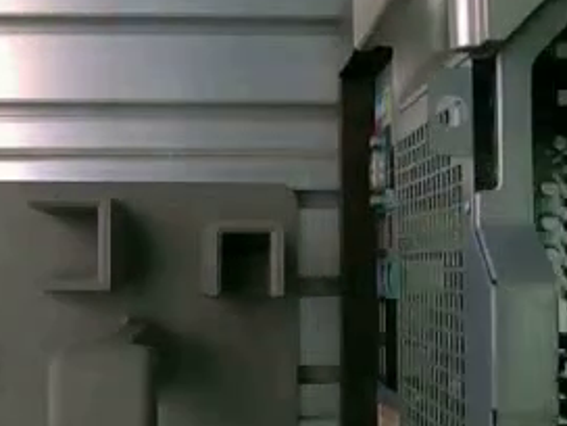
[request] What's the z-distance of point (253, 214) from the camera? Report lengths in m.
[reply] 0.372 meters.
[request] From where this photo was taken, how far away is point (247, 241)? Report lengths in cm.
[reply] 34.5 centimeters.
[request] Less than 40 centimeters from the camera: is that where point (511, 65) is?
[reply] Yep.
